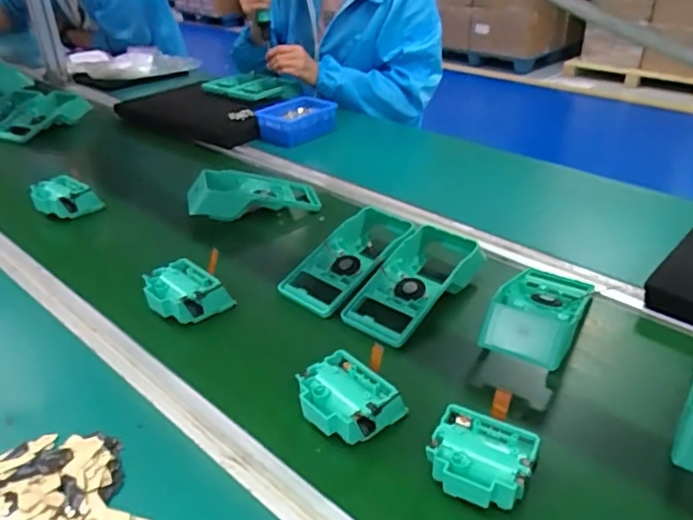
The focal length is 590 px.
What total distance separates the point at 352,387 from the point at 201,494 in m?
0.146

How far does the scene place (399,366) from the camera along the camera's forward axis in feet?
1.875

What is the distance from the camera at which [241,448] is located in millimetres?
488

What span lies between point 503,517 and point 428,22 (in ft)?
3.766

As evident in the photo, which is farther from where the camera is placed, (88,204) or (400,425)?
(88,204)

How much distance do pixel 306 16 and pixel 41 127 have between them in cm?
71.9

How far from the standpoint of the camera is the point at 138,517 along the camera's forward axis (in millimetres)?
432

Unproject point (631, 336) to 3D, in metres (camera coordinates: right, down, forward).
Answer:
(0.300, 0.081, 0.618)

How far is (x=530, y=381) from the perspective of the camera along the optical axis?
0.560 metres

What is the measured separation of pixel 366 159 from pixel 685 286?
2.228 ft

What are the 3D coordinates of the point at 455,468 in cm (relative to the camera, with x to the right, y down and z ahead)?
(8.1, 15.5, 43.4)

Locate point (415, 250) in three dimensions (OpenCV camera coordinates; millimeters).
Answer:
(85, -12, 720)

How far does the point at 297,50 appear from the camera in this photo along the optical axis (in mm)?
1265

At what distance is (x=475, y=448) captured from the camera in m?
0.444

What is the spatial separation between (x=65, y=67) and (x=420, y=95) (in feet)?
3.022

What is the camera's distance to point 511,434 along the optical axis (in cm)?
45.3

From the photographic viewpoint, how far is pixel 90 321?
2.079 feet

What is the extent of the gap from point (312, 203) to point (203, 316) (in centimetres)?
28.4

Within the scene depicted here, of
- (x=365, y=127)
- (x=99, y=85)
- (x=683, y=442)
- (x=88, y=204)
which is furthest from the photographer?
(x=99, y=85)

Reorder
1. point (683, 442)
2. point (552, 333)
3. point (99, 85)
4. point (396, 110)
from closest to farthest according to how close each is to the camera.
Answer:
point (683, 442) < point (552, 333) < point (396, 110) < point (99, 85)

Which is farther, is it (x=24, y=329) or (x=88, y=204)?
(x=88, y=204)

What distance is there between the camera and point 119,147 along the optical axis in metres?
1.199

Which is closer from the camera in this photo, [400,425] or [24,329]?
[400,425]
